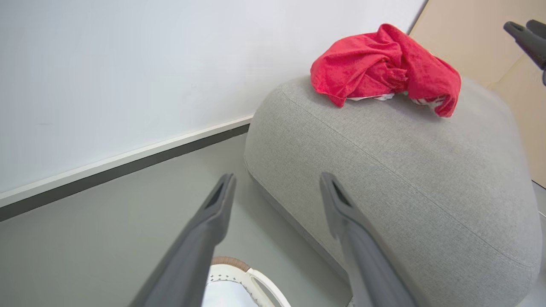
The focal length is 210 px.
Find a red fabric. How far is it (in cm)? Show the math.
Location: (374, 64)
Edges: (315, 60), (458, 74)
Apparent span = sqrt((458 - 315)**2 + (74 - 60)**2) = 144 px
Actual span ~ 25.6 cm
Depth = focal length * actual span / apparent span = 210 * 25.6 / 144 = 37.3 cm
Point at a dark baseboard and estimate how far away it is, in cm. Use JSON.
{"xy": [67, 190], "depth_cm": 47.5}
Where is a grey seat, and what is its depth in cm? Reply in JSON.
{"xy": [431, 172], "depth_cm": 31.5}
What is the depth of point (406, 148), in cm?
33.8
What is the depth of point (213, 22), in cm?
47.5
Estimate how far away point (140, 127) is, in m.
0.516
